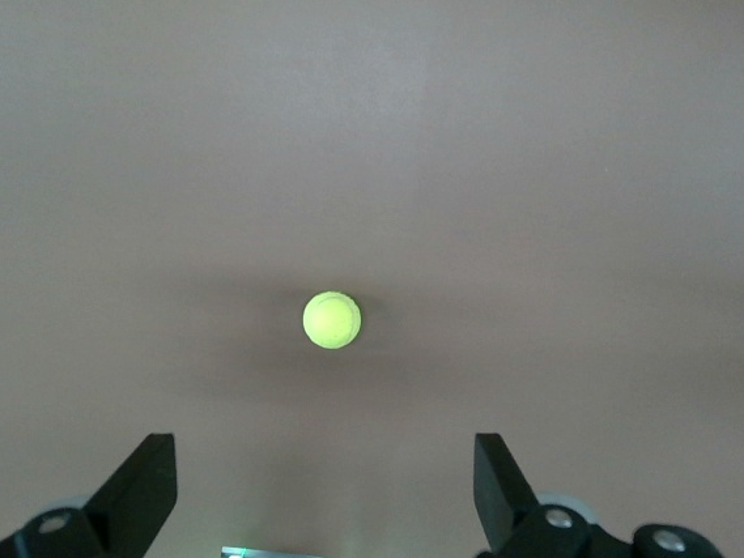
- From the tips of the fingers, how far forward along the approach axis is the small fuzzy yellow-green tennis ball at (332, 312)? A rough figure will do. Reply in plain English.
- Only counting the approach direction, the small fuzzy yellow-green tennis ball at (332, 312) is forward of the fingertip plane by 0.39 meters.
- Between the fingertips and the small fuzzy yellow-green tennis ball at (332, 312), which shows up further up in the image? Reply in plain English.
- The small fuzzy yellow-green tennis ball at (332, 312) is further up in the image.
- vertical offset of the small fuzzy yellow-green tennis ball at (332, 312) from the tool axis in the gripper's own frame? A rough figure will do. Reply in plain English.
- For the arm to point straight at the small fuzzy yellow-green tennis ball at (332, 312), its up/down shift in the gripper's frame is 0.04 meters down.
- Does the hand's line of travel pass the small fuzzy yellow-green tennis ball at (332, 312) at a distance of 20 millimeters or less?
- No
